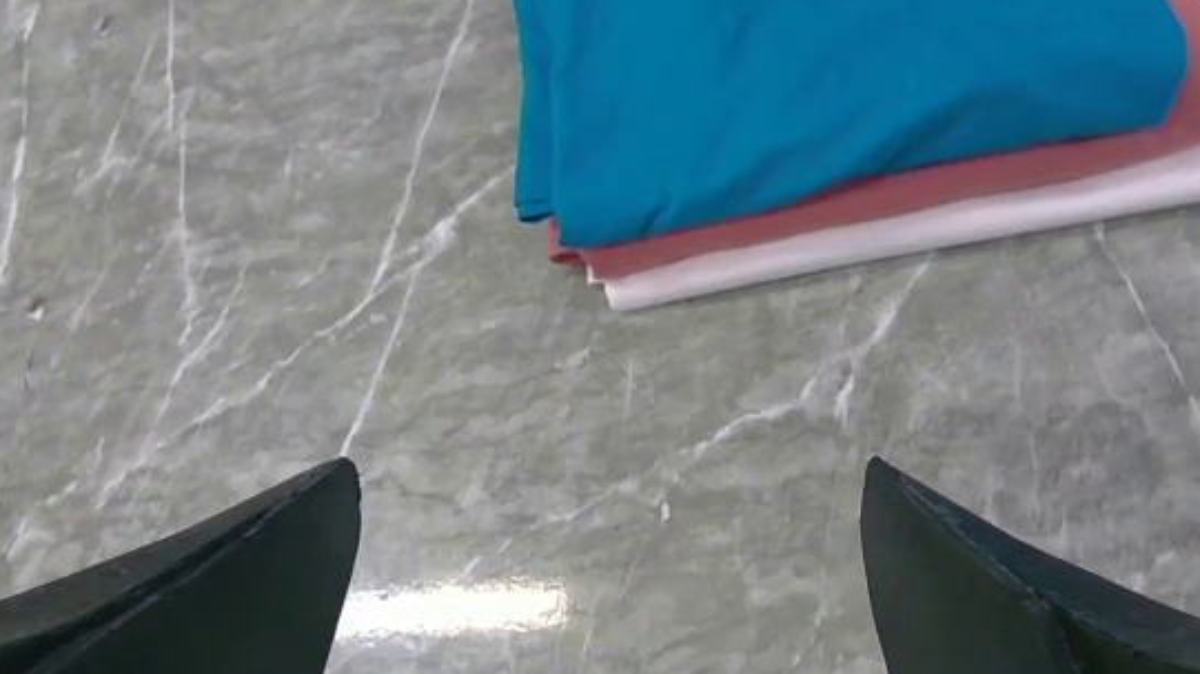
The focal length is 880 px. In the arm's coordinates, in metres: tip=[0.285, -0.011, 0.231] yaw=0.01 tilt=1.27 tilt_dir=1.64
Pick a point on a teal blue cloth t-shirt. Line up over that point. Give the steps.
Teal blue cloth t-shirt: pixel (759, 27)
Going straight down, the gripper lands at: (728, 629)
Offset right in the picture ≈ 0.028 m
Offset up in the picture ≈ 0.238 m
Picture right, in the arm's axes = (cos(yaw), sin(yaw)) = (cos(0.01), sin(0.01)) = (1.000, 0.010)
Picture up, in the arm's axes = (-sin(yaw), cos(yaw)) = (-0.010, 1.000)
Move = offset right × picture right + offset up × picture up = 0.028 × (1.000, 0.010) + 0.238 × (-0.010, 1.000) = (0.026, 0.238) m
Goal = tip + move = (0.285, -0.011) + (0.026, 0.238) = (0.311, 0.227) m
Length of the move = √(0.026² + 0.238²) = 0.239 m
Lined up already (within 0.02 m)? 0.239 ≥ 0.02, so no
